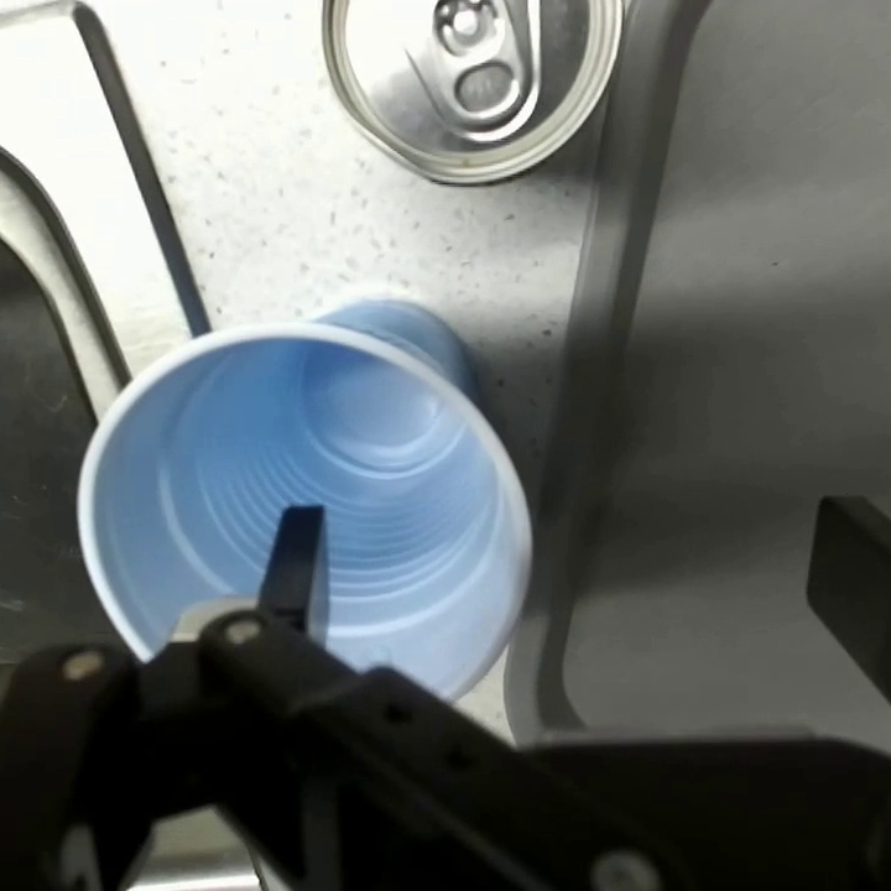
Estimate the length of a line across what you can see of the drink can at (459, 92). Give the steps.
Actual size ≈ 4.8 cm
Edge pixels: (335, 92), (603, 92)
Size in the image = 603 - 335 = 268 px
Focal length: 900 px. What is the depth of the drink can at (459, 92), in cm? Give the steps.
Depth = focal length · actual size / size in the image = 900 · 4.8 / 268 = 16.1 cm
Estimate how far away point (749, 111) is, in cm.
25.3
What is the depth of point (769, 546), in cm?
29.3
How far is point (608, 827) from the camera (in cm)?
7.5
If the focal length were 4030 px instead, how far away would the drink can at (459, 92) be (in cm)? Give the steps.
Depth = focal length · actual size / size in the image = 4030 · 4.8 / 268 = 72.2 cm
